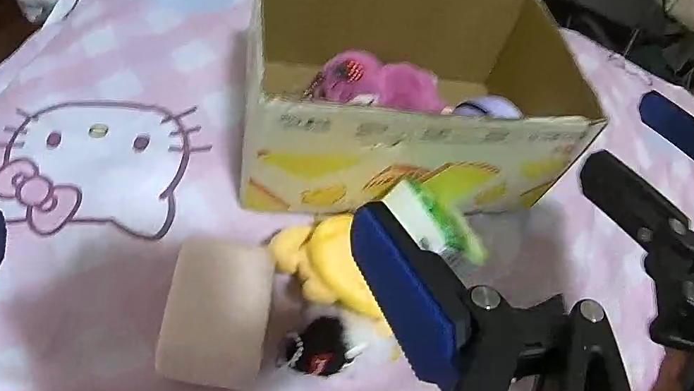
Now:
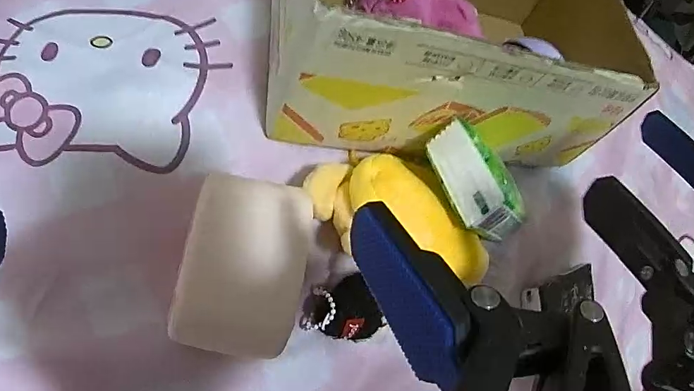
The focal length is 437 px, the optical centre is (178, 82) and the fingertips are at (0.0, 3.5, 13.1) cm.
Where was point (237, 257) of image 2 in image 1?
[212, 302]
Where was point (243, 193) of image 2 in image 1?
[216, 250]
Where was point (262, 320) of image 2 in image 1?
[236, 354]
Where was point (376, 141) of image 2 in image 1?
[337, 204]
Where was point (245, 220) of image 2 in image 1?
[218, 271]
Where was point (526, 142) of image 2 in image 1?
[482, 191]
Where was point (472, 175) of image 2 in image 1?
[419, 225]
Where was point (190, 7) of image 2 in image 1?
[175, 97]
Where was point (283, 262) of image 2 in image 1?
[252, 306]
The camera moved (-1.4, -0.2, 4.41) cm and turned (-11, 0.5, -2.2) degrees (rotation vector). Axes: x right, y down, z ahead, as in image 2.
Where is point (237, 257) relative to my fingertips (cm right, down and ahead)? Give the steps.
Match in image 1: (212, 302)
Lens distortion: too large to triangulate
Depth ≈ 16.6 cm
Right of the camera ≈ 2.4 cm
Down from the camera ≈ 7.1 cm
Offset = (right, down, depth) - fingertips = (2.4, 7.1, 16.6) - (0.0, 3.5, 13.1) = (2.4, 3.6, 3.5) cm
Would the fingertips close on that exact spot? no
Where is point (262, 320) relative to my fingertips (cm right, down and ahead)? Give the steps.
Match in image 1: (236, 354)
Lens distortion: too large to triangulate
Depth ≈ 15.3 cm
Right of the camera ≈ 3.4 cm
Down from the camera ≈ 9.5 cm
Offset = (right, down, depth) - fingertips = (3.4, 9.5, 15.3) - (0.0, 3.5, 13.1) = (3.4, 6.0, 2.2) cm
Would the fingertips close on that exact spot? no
